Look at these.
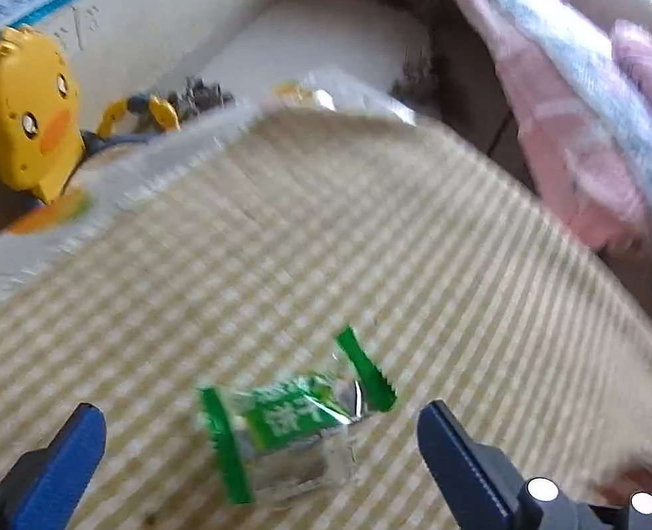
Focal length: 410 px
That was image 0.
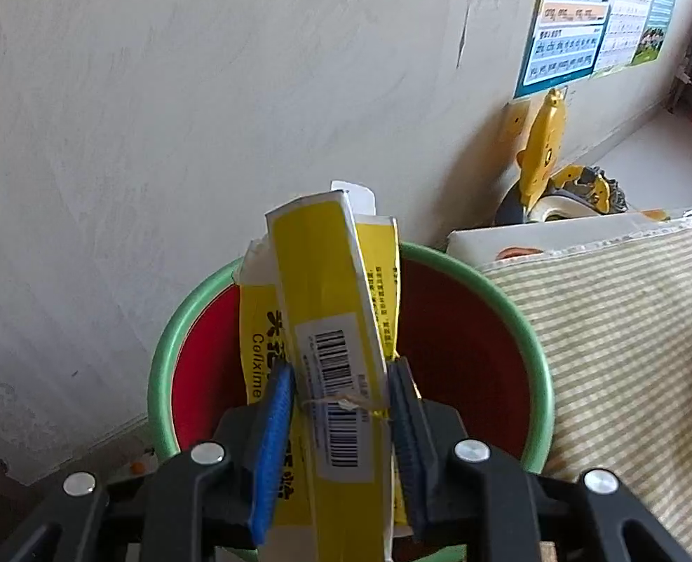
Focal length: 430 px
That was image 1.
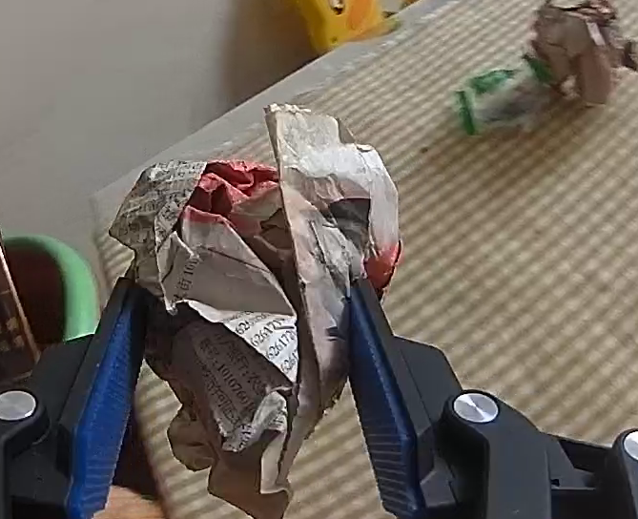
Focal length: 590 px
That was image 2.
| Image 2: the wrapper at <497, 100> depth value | 0.357 m. |
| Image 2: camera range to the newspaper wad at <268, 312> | 0.105 m. |
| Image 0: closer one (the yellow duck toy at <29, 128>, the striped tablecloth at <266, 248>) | The striped tablecloth. |
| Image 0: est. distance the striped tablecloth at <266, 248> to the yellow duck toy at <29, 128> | 0.416 m. |
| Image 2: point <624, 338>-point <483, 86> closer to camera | Point <624, 338>. |
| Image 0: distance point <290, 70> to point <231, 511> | 1.288 m. |
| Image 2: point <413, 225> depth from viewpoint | 0.353 m. |
